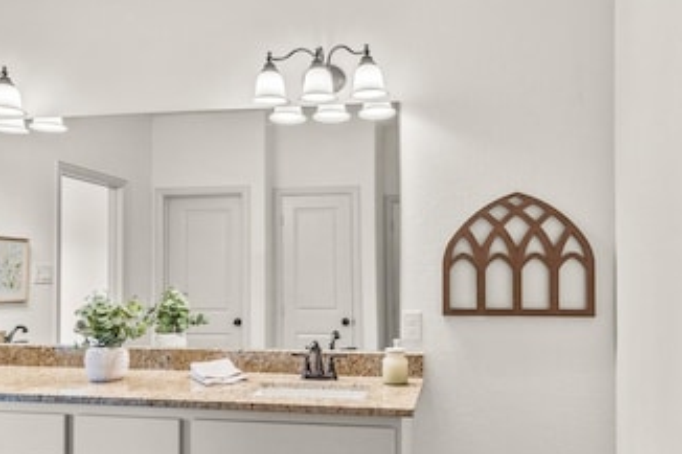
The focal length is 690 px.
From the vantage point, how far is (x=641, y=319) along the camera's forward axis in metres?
2.21

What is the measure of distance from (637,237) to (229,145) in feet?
5.29

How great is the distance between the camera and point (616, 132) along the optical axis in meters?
2.58

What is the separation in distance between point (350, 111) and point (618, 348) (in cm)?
138

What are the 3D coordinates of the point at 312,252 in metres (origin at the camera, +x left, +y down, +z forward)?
(0.11, 0.10, 2.75)

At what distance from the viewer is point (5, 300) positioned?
10.1 feet

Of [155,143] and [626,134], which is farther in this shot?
[155,143]

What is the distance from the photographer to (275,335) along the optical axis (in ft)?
9.06

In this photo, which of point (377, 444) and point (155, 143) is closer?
point (377, 444)

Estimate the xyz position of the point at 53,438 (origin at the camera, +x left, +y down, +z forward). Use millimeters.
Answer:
(999, 737, 2383)

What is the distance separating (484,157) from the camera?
269 cm

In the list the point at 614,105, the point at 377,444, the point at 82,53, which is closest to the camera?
the point at 377,444

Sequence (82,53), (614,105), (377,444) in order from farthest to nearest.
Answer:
1. (82,53)
2. (614,105)
3. (377,444)

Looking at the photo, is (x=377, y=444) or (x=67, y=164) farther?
(x=67, y=164)

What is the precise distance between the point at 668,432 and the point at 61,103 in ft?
8.86

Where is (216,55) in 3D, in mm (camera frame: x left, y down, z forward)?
(522, -720, 2938)

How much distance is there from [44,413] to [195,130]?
1.25 m

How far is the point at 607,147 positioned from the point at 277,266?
4.47ft

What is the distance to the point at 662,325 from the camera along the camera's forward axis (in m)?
1.97

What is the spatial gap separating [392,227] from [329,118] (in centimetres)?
50

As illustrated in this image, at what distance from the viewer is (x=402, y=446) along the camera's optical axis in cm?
213

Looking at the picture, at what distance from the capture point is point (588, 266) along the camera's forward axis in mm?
2577

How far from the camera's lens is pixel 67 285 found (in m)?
2.99
